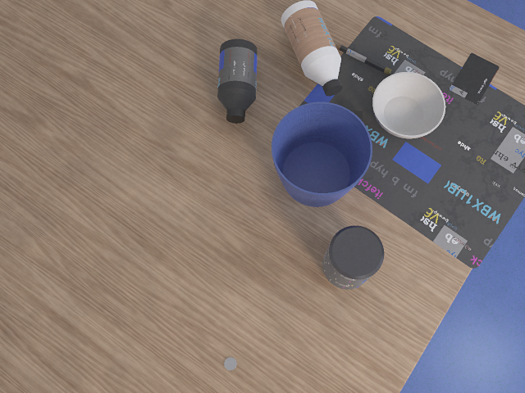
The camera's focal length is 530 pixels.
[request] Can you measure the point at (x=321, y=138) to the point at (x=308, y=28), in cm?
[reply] approximately 18 centimeters
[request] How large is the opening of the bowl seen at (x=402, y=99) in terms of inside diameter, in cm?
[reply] approximately 11 centimeters
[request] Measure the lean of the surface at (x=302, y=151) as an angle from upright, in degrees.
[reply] approximately 89°
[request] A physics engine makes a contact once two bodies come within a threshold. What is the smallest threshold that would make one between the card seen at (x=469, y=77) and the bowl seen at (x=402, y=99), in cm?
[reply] approximately 5 centimeters
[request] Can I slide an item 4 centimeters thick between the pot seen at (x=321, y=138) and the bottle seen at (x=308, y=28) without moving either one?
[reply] yes
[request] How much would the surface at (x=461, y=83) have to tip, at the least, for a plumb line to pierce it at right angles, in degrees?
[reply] approximately 0°
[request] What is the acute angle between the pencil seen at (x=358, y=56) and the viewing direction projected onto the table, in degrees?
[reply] approximately 55°
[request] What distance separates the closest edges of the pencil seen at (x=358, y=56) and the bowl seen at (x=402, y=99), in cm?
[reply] approximately 3 centimeters
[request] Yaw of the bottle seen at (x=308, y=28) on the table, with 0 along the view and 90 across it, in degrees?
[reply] approximately 16°
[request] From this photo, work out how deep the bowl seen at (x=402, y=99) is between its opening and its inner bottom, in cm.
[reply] approximately 4 centimeters
